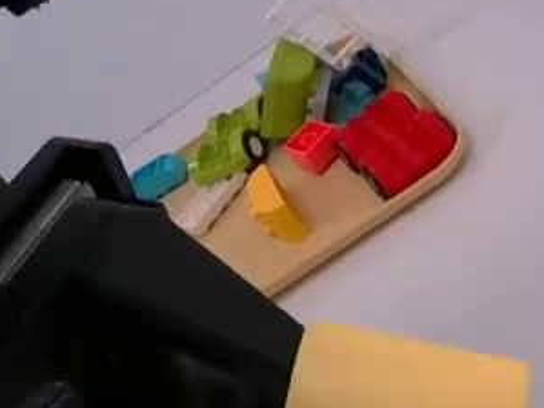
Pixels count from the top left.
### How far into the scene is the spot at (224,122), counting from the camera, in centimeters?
62.4

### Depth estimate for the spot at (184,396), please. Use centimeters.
12.3

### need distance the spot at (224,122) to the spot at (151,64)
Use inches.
7.0

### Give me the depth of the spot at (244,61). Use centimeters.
78.3

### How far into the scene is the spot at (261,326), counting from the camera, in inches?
4.8

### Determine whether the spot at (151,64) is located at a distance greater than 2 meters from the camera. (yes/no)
No.

